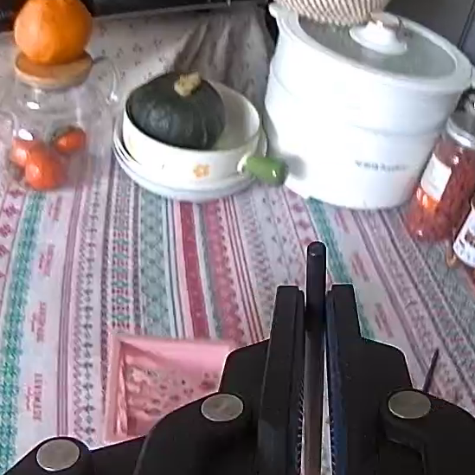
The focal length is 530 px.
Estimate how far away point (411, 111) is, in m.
0.552
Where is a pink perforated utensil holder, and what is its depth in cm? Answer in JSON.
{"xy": [151, 373], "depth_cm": 32.3}
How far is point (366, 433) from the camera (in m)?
0.075
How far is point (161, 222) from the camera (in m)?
0.534
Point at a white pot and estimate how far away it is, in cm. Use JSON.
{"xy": [358, 103], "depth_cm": 54.6}
